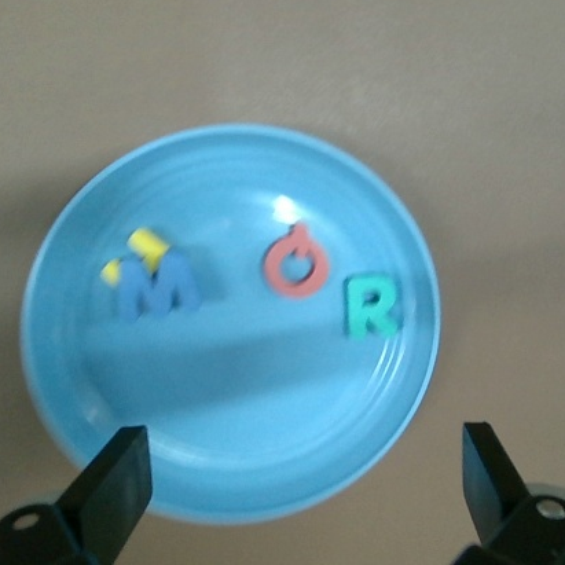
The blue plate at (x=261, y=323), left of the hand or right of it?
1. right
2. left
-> 2. left
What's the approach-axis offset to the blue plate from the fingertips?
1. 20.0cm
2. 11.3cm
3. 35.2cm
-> 2. 11.3cm
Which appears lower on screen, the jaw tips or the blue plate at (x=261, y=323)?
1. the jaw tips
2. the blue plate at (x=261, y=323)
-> 1. the jaw tips
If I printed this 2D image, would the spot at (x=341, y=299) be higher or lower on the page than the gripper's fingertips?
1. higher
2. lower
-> 1. higher
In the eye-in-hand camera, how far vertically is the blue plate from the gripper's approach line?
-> 0.2cm up.
